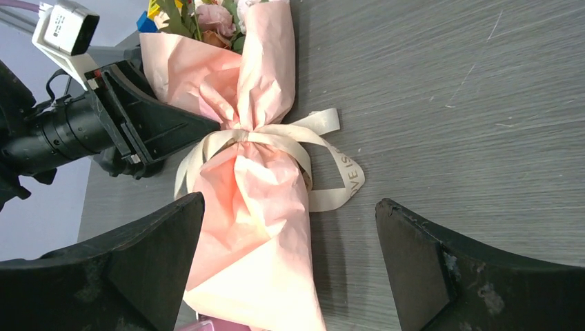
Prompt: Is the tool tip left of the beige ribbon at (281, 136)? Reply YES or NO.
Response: NO

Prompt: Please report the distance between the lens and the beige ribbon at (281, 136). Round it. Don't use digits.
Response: Thirty-three centimetres

